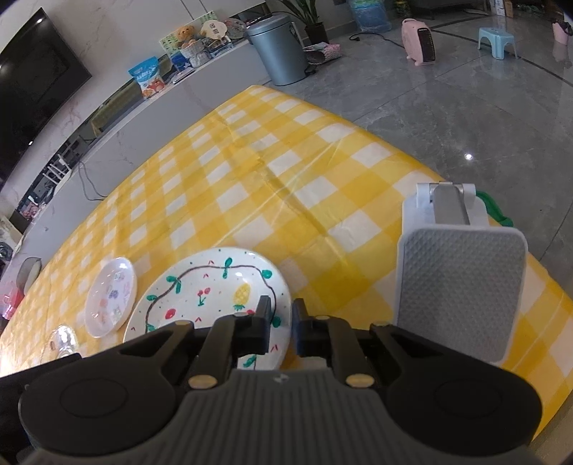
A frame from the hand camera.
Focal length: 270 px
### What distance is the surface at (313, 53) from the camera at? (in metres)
1.226 metres.

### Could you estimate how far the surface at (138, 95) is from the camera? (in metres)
1.299 metres.

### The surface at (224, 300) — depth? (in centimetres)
17.1 centimetres.

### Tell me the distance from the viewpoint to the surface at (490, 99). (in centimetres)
68.6 centimetres.

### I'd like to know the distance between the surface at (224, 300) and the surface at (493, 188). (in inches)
28.1 inches.

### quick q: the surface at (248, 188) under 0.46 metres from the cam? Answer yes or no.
Yes.

